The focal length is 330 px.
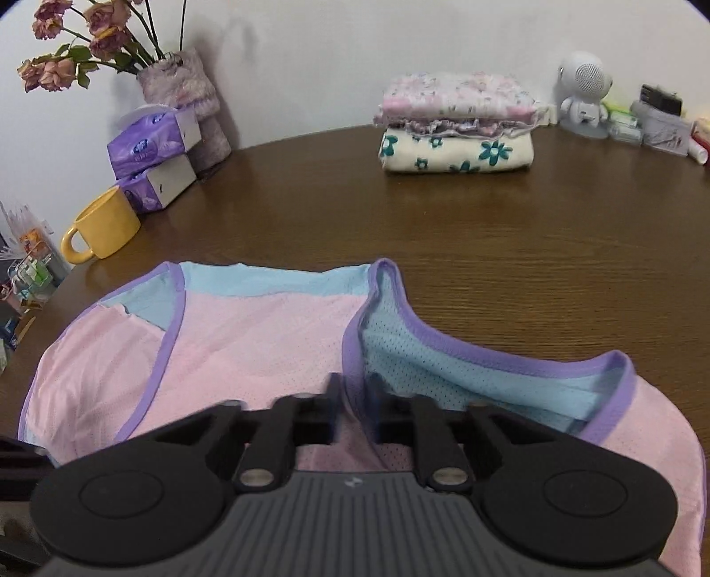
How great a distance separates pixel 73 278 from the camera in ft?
1.304

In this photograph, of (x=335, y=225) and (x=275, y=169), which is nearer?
(x=335, y=225)

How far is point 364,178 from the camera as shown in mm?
351

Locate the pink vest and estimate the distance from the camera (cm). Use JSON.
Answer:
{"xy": [249, 337], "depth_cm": 21.2}

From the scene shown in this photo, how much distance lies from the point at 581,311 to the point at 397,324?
11.9 cm

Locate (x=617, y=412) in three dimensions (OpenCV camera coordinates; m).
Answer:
(0.118, 0.050, 0.109)

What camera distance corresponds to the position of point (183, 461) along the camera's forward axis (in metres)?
0.056

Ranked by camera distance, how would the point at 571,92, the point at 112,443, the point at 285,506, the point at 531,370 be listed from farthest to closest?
the point at 571,92
the point at 112,443
the point at 531,370
the point at 285,506

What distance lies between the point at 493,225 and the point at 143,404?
0.298m

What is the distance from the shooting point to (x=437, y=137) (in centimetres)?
30.3

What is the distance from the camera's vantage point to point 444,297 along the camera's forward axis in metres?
0.207

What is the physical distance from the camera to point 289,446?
2.91 inches

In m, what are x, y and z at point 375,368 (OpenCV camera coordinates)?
(0.011, 0.036, 0.175)

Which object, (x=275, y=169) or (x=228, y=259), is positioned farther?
(x=275, y=169)

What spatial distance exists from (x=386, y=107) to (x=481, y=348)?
24.9 cm

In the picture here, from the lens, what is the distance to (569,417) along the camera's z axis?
123 mm

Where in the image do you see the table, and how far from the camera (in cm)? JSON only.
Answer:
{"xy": [510, 249], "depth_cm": 22.4}

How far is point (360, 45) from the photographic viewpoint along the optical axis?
41.8 cm

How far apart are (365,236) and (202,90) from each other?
0.464 meters
